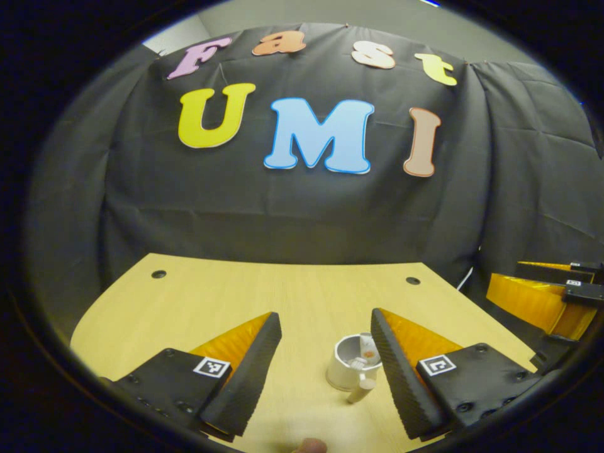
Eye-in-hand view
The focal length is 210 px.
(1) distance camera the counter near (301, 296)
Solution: 57 cm
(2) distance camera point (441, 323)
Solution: 41 cm
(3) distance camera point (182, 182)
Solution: 71 cm
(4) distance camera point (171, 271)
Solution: 60 cm
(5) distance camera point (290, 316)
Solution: 47 cm
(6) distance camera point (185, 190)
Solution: 72 cm
